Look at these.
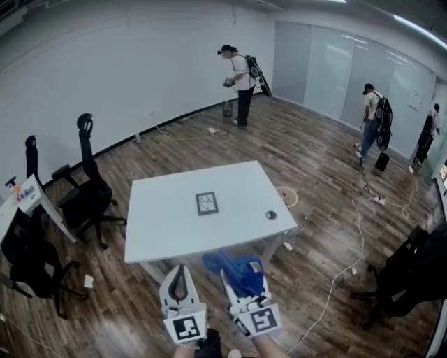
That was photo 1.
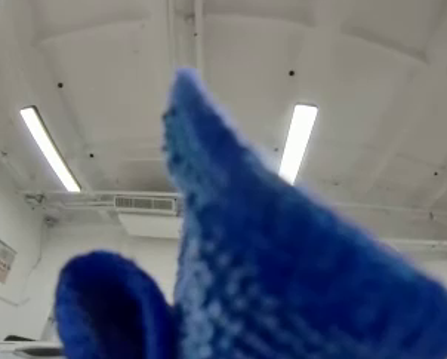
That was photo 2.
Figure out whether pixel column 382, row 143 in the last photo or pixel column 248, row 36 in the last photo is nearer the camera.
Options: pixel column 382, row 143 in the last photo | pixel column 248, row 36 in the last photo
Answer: pixel column 248, row 36 in the last photo
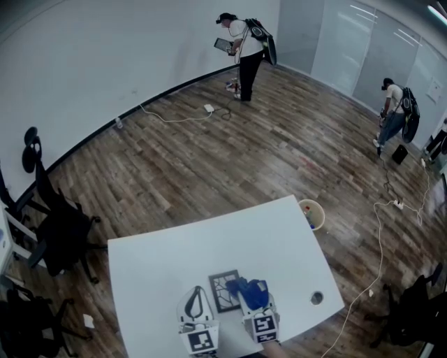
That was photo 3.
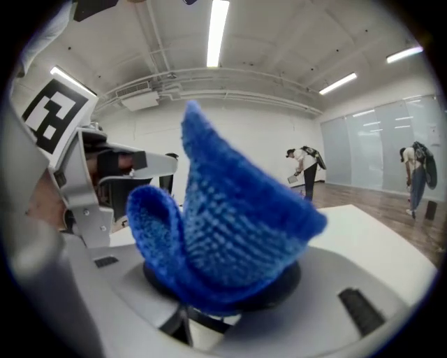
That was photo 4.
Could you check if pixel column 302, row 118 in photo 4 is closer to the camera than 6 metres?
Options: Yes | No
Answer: Yes
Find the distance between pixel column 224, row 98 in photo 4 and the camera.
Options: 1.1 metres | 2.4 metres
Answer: 2.4 metres
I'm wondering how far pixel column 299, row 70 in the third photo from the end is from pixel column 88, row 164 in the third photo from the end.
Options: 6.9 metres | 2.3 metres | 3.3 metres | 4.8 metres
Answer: 3.3 metres
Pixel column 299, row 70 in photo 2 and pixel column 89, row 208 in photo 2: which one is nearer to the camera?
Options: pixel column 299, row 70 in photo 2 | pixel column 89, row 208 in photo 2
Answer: pixel column 299, row 70 in photo 2
